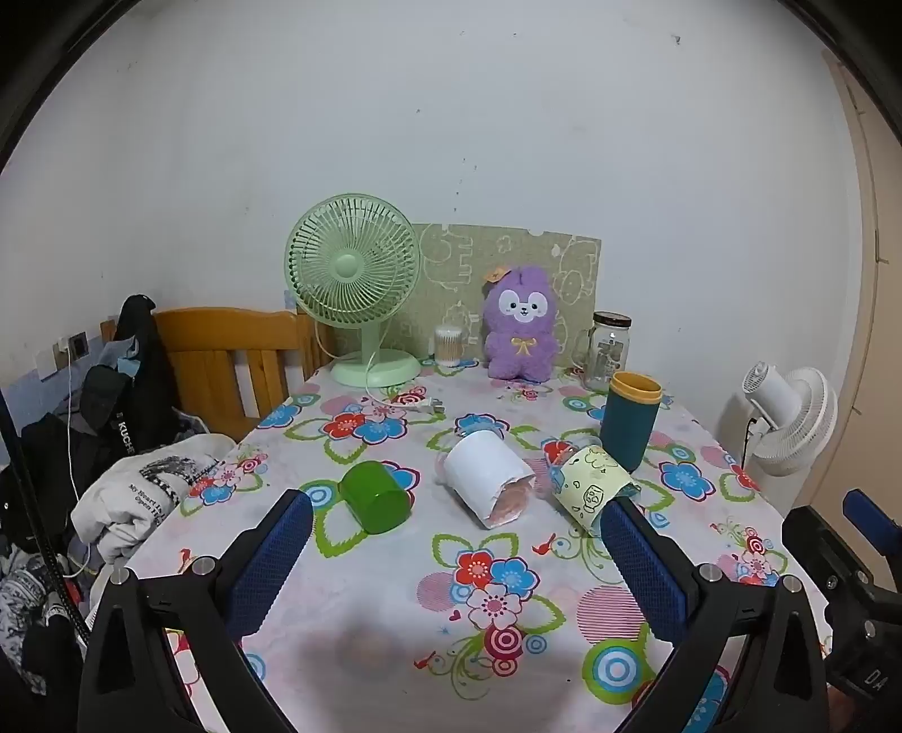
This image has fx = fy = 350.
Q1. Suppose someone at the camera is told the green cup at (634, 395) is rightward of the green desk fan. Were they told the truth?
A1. Yes

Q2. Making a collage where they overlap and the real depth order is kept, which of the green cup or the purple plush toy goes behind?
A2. The purple plush toy

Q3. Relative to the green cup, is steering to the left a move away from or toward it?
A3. Away from

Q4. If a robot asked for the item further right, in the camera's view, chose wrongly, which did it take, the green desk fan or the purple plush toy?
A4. The green desk fan

